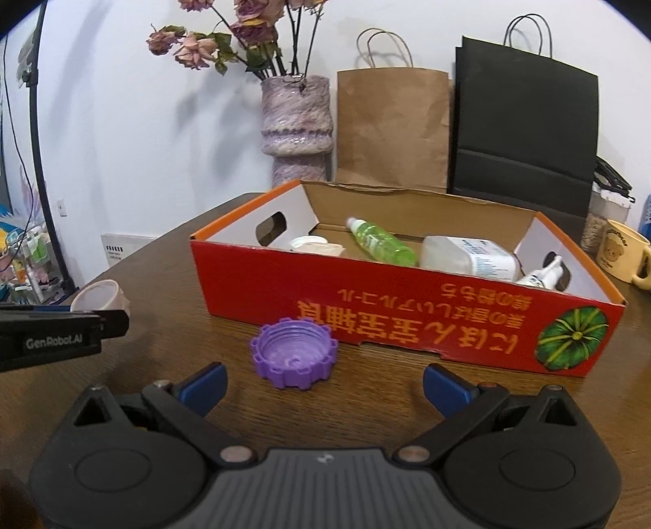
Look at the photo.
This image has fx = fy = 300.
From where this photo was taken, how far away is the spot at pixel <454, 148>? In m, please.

0.42 m

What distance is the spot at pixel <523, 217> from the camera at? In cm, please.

32 cm

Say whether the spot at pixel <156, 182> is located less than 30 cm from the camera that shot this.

no

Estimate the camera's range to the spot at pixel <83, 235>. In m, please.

1.01 m

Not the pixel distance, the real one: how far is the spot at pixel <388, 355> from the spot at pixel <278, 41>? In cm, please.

64 cm

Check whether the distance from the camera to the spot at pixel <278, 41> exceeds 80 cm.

no

